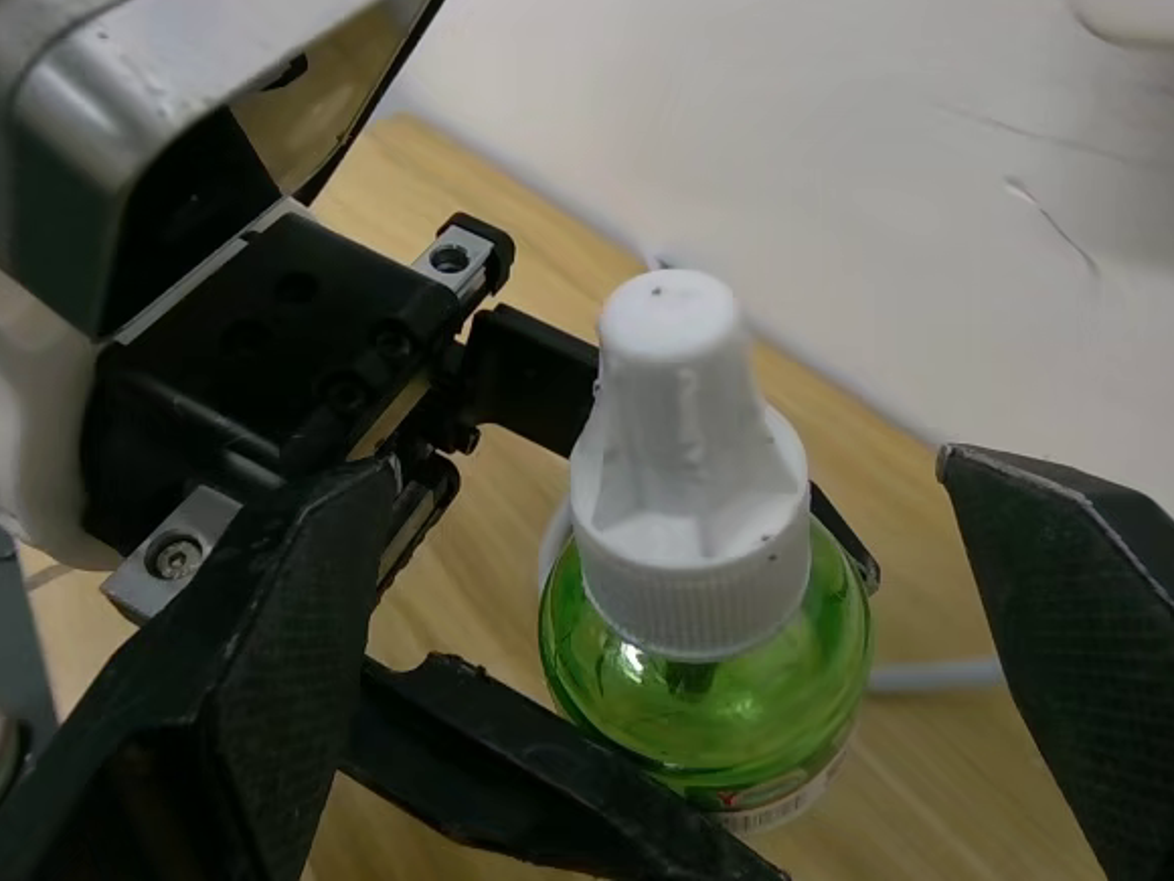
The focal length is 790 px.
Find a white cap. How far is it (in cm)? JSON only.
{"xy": [691, 491], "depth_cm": 8.9}
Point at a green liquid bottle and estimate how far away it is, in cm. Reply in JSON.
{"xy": [709, 628], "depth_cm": 9.6}
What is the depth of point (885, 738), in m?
0.209
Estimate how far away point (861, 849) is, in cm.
19.3
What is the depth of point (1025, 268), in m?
0.221
